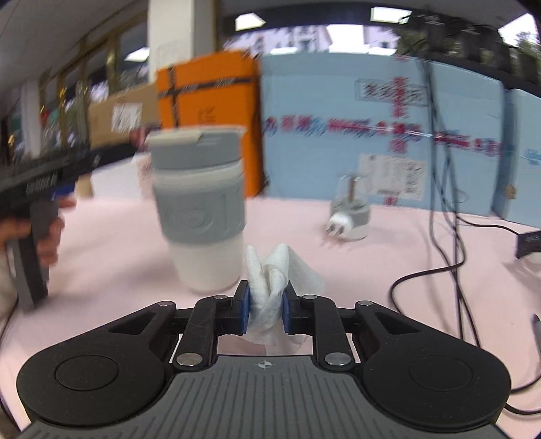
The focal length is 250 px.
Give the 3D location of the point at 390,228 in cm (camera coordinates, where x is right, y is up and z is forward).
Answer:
(19.6, -0.5, 35.5)

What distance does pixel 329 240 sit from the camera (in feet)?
1.10

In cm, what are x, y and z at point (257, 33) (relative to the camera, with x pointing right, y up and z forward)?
(-7.9, 289.2, 300.2)

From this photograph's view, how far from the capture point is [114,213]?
48.3cm

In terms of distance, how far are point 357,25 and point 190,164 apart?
4.01 metres

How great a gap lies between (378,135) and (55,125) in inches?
198.86

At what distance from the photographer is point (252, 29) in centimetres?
297.6

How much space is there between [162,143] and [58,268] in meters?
0.29

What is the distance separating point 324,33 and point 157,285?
155.68 inches

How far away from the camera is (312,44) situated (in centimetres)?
291.3

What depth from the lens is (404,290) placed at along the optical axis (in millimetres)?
228

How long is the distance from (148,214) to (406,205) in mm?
501

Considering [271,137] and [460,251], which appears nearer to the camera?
[460,251]

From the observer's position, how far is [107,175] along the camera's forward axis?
560 millimetres

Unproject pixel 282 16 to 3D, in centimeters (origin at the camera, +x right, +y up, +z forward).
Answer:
(29.0, 312.3, 280.3)

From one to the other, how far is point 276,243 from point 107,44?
3.78 metres

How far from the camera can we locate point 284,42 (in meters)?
2.99

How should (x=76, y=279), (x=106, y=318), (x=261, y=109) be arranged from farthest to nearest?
1. (x=261, y=109)
2. (x=76, y=279)
3. (x=106, y=318)

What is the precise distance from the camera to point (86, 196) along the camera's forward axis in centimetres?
62.8

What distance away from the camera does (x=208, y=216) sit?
0.19m

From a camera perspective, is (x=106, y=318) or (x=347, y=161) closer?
(x=106, y=318)

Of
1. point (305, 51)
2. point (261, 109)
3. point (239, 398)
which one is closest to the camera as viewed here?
point (239, 398)

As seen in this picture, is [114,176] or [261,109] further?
[114,176]
